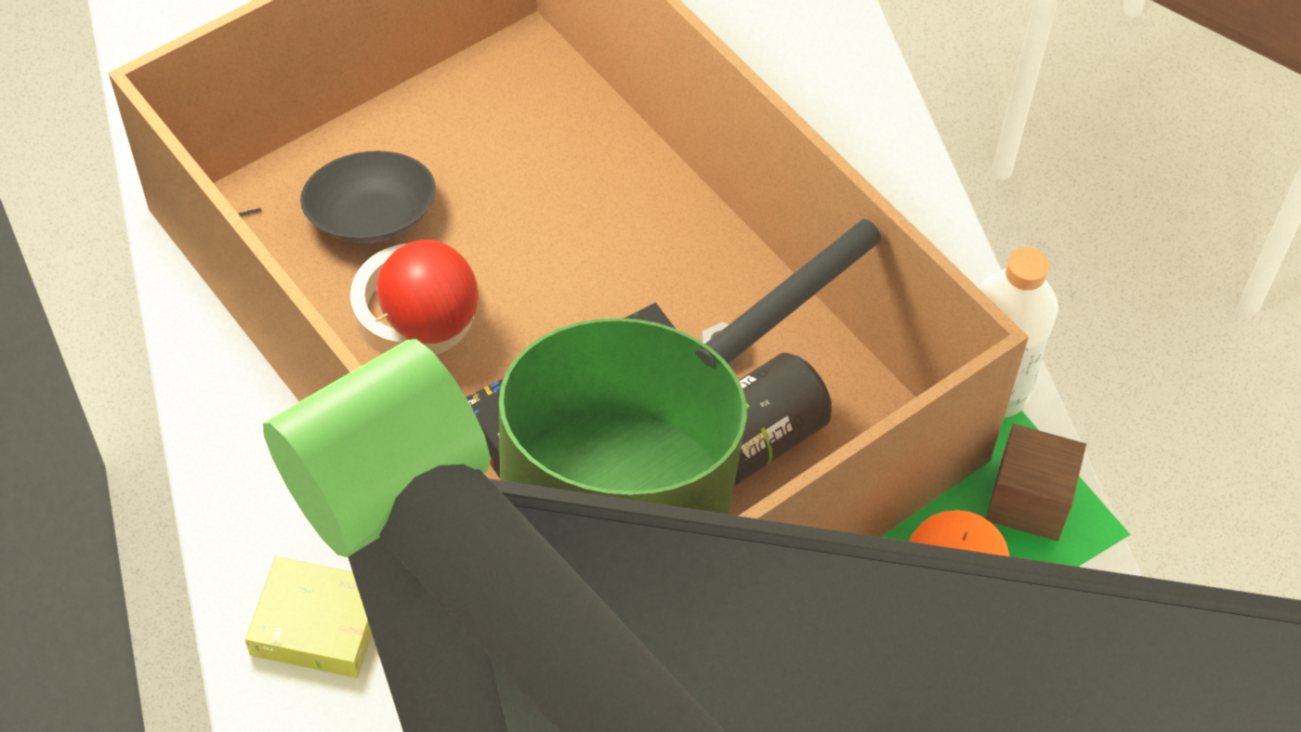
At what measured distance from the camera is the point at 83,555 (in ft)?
6.953

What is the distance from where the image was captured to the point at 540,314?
1.643 meters

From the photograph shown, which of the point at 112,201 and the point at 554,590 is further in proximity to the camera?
the point at 112,201

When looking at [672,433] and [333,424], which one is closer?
[333,424]

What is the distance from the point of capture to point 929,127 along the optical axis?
5.794ft

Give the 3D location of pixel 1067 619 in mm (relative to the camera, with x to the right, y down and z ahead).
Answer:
(203, 123, 990)

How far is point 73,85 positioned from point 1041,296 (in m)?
1.793

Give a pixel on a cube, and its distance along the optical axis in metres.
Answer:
[1036,482], 1.503 metres

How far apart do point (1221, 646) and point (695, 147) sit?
81.8 centimetres

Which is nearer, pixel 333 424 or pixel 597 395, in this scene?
pixel 333 424

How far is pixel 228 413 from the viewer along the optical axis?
62.54 inches

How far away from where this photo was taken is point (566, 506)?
3.210ft

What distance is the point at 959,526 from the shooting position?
4.814 feet

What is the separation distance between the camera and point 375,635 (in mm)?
953

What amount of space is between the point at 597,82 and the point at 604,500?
2.834 feet

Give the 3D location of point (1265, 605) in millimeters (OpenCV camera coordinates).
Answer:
(288, 112, 954)

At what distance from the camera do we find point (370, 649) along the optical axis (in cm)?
147.9

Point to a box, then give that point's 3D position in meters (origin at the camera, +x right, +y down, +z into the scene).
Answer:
(310, 619), at (-0.244, 0.182, 1.463)

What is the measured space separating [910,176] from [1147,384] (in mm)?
1004
